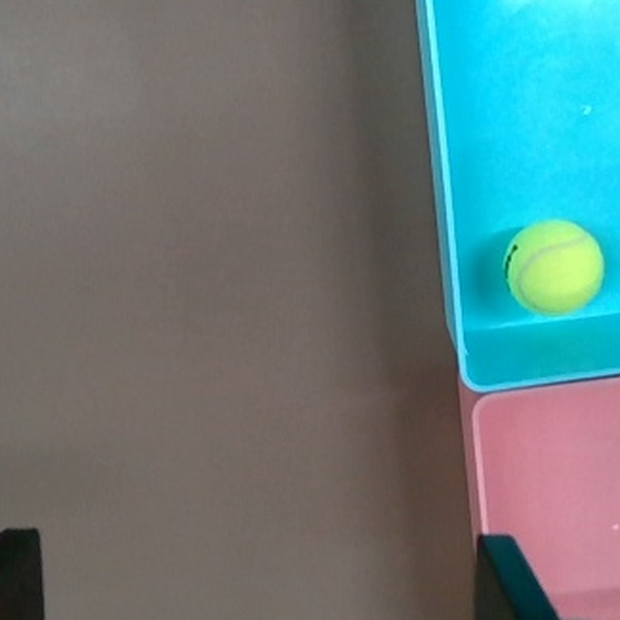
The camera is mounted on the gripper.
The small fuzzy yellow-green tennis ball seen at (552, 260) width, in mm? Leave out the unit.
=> 63
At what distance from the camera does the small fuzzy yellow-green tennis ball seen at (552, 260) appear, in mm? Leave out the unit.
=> 477
